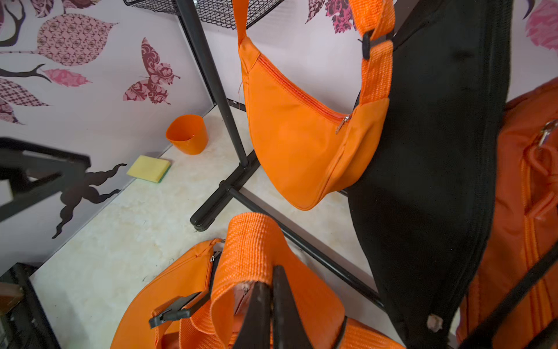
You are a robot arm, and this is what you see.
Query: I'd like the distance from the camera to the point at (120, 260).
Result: ~46.9cm
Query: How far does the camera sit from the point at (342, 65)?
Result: ~47.4cm
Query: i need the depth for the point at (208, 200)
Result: ~49.6cm
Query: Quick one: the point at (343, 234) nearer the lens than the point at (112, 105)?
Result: yes
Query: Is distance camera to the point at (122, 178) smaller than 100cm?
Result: yes
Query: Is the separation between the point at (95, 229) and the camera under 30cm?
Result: no
